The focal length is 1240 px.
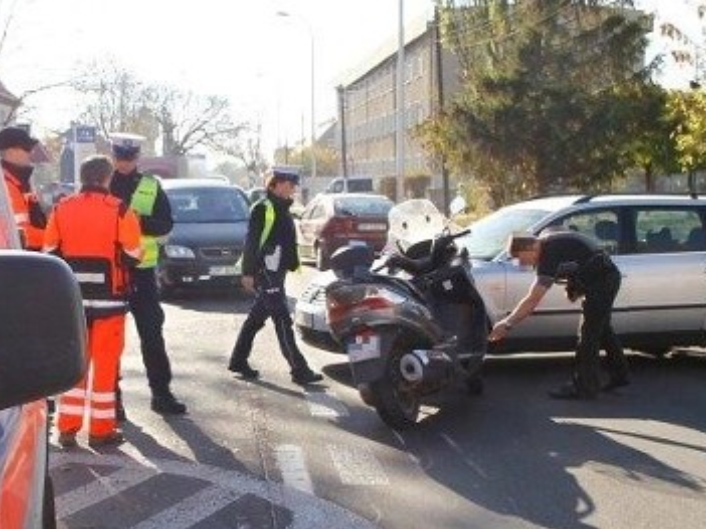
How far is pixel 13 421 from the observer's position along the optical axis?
3.55 metres

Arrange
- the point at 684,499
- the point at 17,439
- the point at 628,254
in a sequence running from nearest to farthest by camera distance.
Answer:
the point at 17,439 < the point at 684,499 < the point at 628,254

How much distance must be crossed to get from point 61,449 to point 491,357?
16.4ft

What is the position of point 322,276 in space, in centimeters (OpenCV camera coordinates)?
(-26, 10, 1049)

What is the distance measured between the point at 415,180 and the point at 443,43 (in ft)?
47.3

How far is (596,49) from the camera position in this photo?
39928 mm

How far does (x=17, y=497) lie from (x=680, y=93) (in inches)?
811

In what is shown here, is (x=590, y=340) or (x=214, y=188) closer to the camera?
(x=590, y=340)

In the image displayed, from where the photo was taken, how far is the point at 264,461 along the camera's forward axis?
25.2ft

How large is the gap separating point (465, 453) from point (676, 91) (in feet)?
53.2

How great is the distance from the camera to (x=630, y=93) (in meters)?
39.4

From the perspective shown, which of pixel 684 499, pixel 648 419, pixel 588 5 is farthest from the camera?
pixel 588 5

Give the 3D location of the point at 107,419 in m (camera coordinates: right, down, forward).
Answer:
(-1.62, 1.02, 8.12)

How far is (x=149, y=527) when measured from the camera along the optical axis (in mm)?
6192

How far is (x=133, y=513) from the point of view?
6.46 meters

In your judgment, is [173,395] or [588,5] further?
[588,5]

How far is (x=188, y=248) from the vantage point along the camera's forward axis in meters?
18.4

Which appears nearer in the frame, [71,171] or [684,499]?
[684,499]

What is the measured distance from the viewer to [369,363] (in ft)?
27.4

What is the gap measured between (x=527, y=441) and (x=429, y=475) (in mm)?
1164

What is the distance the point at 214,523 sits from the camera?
6.26 metres

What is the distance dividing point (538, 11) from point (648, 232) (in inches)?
1228

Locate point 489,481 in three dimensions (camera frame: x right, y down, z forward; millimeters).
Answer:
(785, 1254, 7225)
